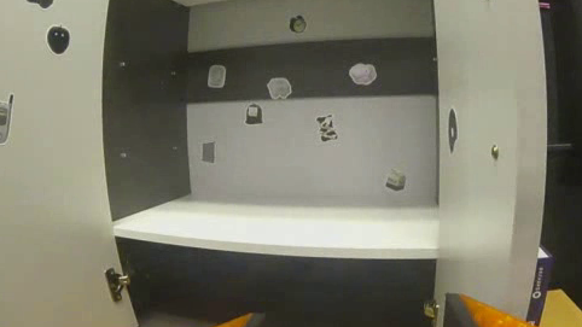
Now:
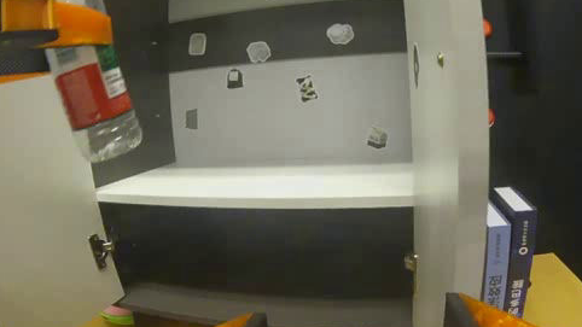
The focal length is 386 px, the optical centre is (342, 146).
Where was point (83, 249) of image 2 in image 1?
[99, 280]
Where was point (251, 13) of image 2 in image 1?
[273, 48]
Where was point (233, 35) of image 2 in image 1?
[254, 69]
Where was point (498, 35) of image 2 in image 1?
hidden
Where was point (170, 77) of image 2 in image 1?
[188, 109]
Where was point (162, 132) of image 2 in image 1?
[178, 164]
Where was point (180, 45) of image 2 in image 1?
[199, 76]
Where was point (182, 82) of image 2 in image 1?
[200, 114]
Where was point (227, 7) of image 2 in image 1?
[248, 40]
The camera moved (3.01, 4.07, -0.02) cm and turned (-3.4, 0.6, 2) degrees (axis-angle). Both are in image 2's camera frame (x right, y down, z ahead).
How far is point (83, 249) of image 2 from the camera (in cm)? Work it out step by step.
Same point in image 1: (99, 280)
Lens distortion: too large to triangulate
Estimated depth ≈ 45.9 cm
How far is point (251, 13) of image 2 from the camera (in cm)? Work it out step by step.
Same point in image 1: (273, 48)
Lens distortion: too large to triangulate
Estimated depth ≈ 68.9 cm
